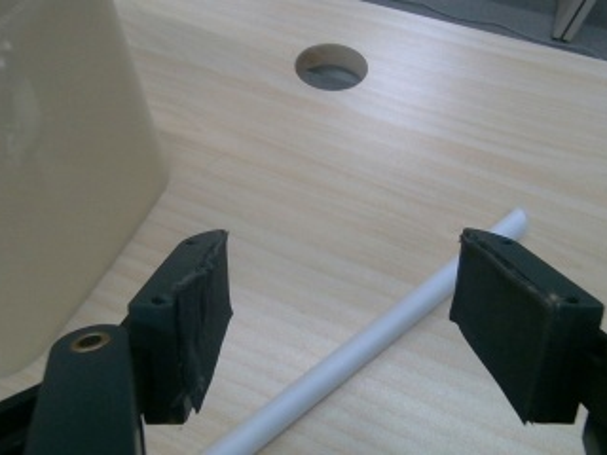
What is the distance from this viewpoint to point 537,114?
0.264 meters

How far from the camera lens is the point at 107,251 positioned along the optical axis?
19.6cm

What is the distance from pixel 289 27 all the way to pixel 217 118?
105mm

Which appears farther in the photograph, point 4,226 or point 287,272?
point 287,272

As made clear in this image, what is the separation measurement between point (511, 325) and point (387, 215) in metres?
0.147

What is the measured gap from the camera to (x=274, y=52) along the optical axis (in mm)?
292

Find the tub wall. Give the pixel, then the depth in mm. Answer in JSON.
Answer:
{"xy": [18, 171], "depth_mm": 131}

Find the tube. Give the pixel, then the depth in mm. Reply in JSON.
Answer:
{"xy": [359, 349], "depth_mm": 181}

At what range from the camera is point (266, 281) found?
20.1cm

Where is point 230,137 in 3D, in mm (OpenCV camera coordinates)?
(-44, -54, 249)

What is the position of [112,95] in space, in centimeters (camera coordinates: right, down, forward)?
(-7.6, -5.3, 16.3)

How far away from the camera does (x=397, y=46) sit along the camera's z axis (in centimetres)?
29.7

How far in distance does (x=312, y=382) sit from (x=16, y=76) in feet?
0.489

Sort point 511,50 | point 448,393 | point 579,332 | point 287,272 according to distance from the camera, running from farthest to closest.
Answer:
point 511,50 > point 287,272 > point 448,393 > point 579,332

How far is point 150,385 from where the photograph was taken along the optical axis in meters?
0.071

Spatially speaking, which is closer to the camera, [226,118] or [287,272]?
[287,272]

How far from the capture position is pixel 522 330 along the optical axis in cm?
7.4

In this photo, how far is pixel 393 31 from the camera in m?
0.307
